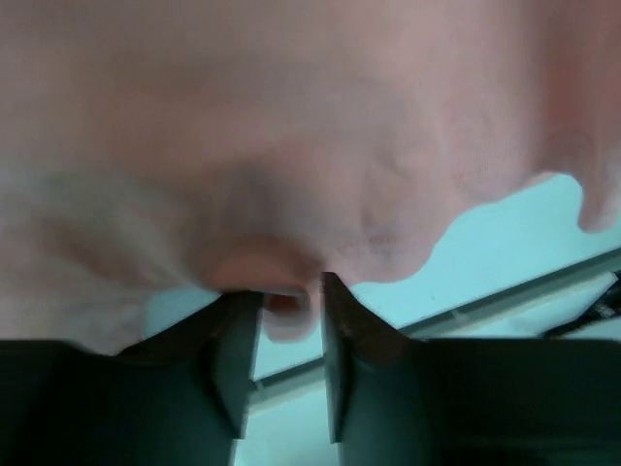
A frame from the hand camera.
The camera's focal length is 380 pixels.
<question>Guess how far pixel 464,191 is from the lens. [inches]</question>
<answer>The camera is 6.0 inches from pixel 464,191.</answer>
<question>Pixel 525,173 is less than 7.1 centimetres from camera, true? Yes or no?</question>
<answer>No</answer>
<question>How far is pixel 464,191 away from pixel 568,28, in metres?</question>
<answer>About 0.061 metres.</answer>
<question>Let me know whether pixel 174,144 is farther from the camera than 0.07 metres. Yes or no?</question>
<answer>Yes</answer>
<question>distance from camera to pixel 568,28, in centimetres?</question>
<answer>It's roughly 11.6 centimetres from the lens.</answer>
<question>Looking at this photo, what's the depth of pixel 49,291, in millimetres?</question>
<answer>I'd say 118 millimetres.</answer>
